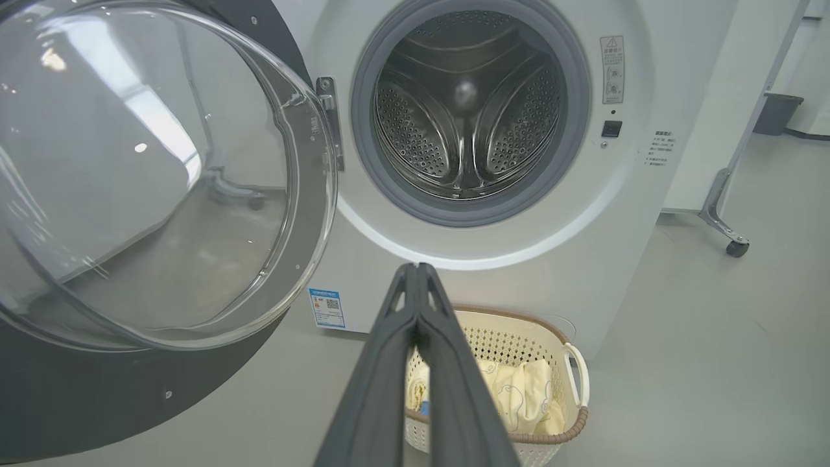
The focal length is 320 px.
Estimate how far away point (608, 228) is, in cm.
47.4
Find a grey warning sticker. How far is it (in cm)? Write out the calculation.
Position in the image: (613, 70)
Opposite edges: (611, 36), (614, 103)
Apparent span = √((614 − 611)² + (103 − 36)²) = 67 px
Physical span ≈ 7.8 cm
Distance from the camera = focal length × physical span / apparent span = 320 × 7.8 / 67 = 37.3 cm
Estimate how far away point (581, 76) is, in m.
0.40
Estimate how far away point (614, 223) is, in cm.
46.9
